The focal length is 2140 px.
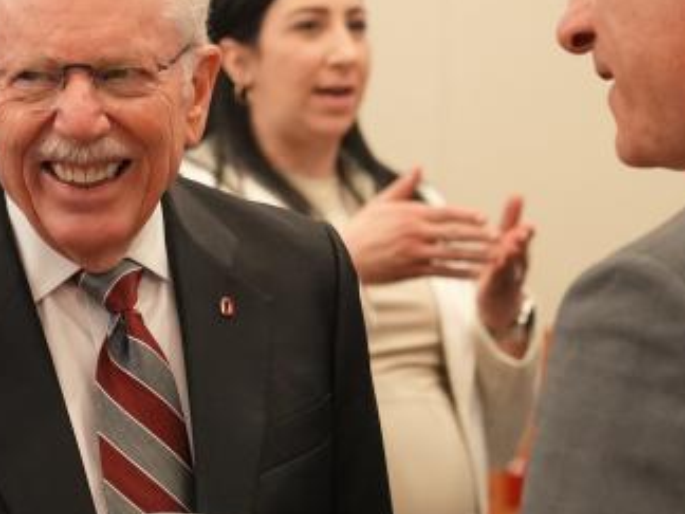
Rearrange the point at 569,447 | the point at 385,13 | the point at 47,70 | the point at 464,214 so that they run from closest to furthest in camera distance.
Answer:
the point at 569,447 → the point at 47,70 → the point at 464,214 → the point at 385,13

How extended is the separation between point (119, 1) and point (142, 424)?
43 cm

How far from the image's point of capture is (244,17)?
3882mm

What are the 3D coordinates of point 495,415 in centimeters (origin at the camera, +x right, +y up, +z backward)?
(24, -25, -344)

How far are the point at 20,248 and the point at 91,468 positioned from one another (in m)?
0.25

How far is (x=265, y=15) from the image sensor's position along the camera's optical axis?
386cm

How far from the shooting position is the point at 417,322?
349cm

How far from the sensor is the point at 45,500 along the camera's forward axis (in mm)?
2060

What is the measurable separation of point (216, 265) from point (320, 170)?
1.60m

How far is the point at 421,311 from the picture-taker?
3.49m

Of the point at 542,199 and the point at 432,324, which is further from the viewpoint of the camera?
the point at 542,199

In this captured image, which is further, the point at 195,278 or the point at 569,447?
the point at 195,278

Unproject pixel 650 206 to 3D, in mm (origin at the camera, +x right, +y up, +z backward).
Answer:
(951, 156, -6758)

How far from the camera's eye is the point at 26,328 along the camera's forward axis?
213 centimetres

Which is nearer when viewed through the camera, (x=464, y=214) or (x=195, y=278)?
(x=195, y=278)

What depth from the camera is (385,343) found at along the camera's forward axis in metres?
3.46

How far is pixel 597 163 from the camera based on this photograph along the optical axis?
262 inches

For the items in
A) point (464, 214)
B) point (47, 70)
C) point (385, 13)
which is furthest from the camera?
point (385, 13)

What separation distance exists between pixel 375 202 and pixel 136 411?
1271 mm

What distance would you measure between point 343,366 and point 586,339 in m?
0.77

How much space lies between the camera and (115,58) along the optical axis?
2152 millimetres

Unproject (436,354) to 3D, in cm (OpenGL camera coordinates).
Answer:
(15, -16, -352)

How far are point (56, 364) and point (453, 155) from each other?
4.38 m
